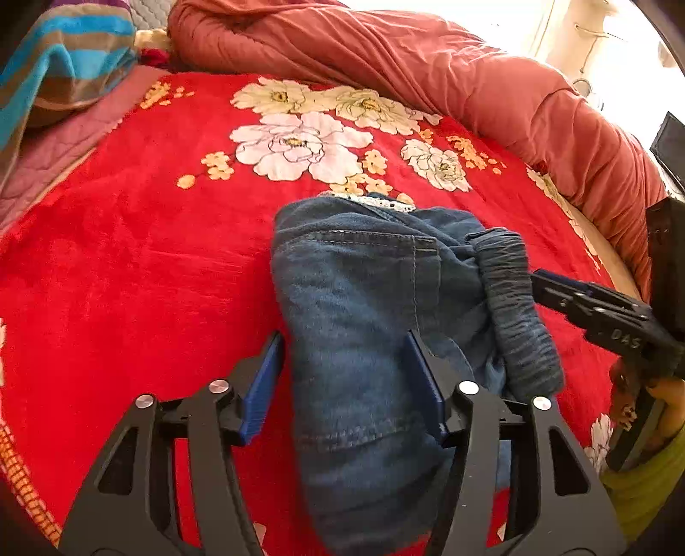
Query: Where in the image can you see a rust-coloured quilt? Not visible? Then just say "skip".
Result: [428, 73]
Query: What's the distance from my viewpoint to the denim pants at [355, 308]? Roughly is fine. Use a full sentence. Not visible? Then just say "skip".
Result: The denim pants at [355, 308] sits 0.11 m from the camera.
Query: How far is the point at [421, 304] from me, looking through this camera? Roughly is fine. Use a full sentence.
Result: The distance from the camera to the point at [421, 304] is 0.12 m.
